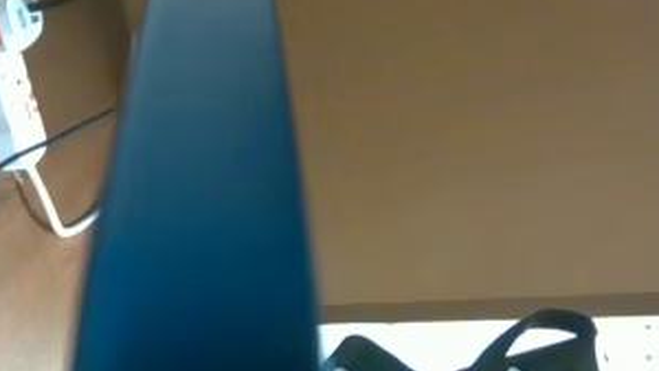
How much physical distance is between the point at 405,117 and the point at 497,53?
0.136 meters

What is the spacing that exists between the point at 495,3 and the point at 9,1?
0.583m

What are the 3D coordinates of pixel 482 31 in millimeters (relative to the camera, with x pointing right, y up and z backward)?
(182, 189, -907)

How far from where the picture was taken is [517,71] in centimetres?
92.4

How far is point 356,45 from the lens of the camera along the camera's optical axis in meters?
0.922

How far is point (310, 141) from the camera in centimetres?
97.5

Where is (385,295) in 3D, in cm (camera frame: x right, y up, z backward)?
(7.6, -15.8, -105.7)

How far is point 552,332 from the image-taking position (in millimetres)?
292

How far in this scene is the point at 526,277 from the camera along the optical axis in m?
1.029

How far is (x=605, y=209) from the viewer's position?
984mm

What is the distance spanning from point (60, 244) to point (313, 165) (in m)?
0.399

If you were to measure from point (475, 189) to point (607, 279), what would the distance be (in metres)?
0.218

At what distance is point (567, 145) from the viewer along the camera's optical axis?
95.5cm

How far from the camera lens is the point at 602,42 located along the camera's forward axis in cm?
90.5

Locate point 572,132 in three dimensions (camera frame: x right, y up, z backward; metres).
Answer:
(0.299, 0.067, -0.949)

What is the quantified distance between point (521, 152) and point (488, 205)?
0.271 feet

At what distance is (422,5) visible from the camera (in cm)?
89.9
